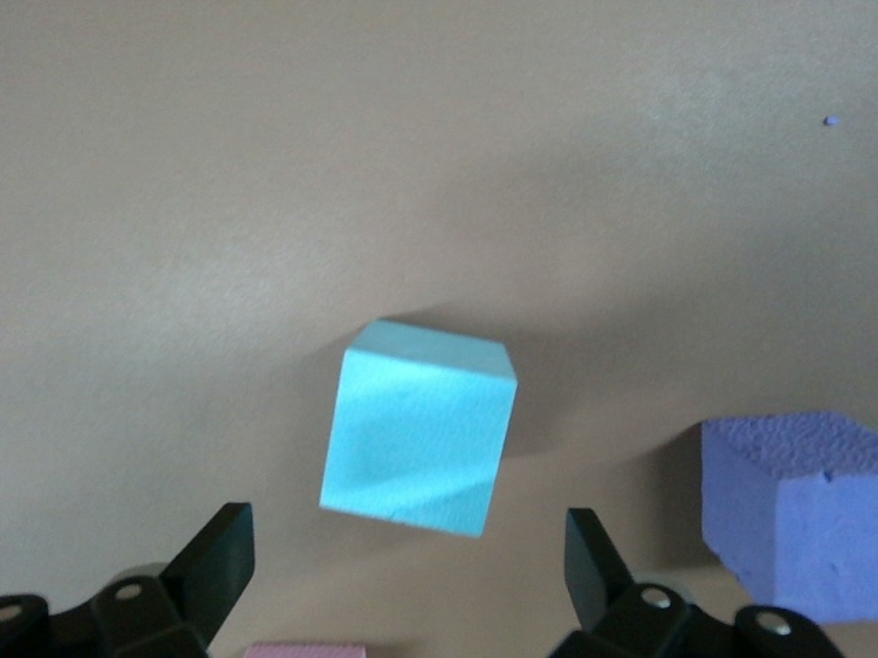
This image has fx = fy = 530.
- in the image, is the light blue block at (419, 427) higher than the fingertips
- Yes.
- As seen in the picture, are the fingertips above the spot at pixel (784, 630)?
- Yes.
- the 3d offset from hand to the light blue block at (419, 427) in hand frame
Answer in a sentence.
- To touch the light blue block at (419, 427), the robot must shift its gripper 2 millimeters right, 29 millimeters up and 21 millimeters forward.
